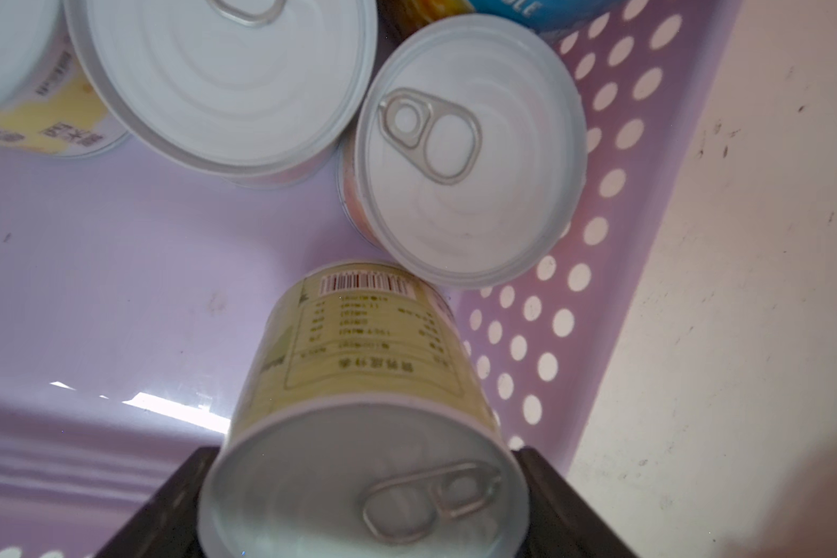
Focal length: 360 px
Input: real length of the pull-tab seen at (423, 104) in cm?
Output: Roughly 3.2 cm.
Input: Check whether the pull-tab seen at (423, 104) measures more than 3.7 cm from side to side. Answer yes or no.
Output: no
